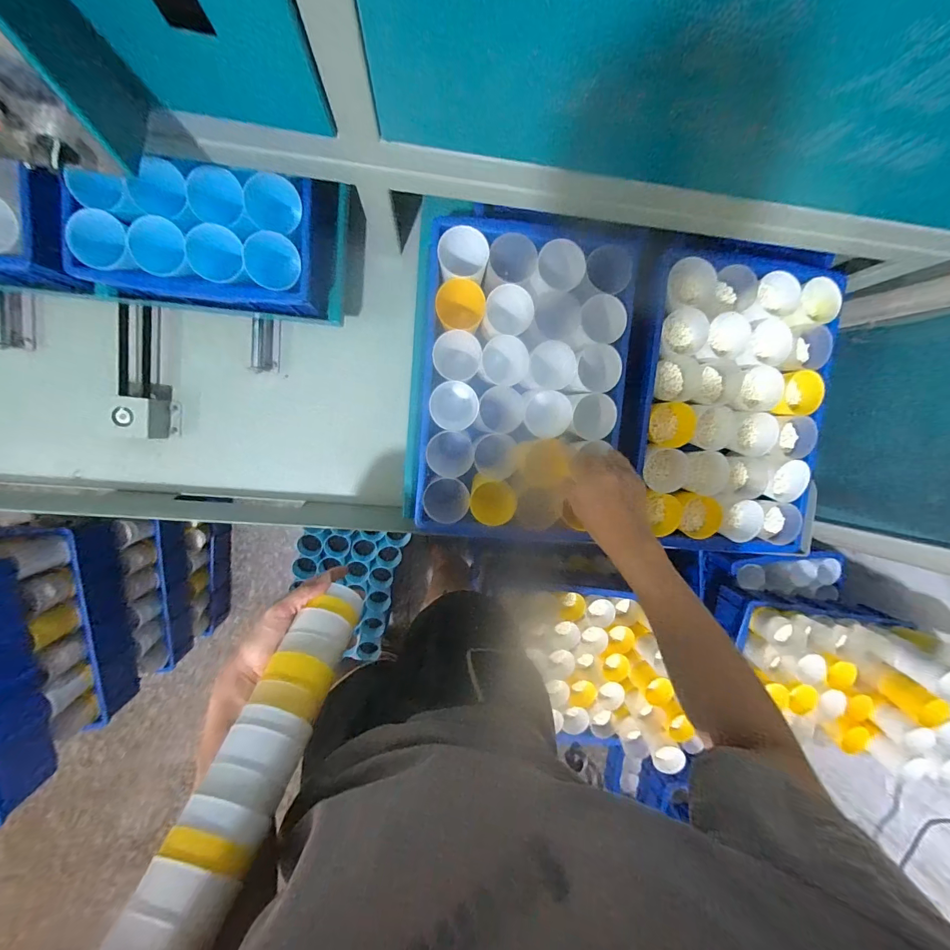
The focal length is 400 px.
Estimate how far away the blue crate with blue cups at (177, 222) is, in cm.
53.4
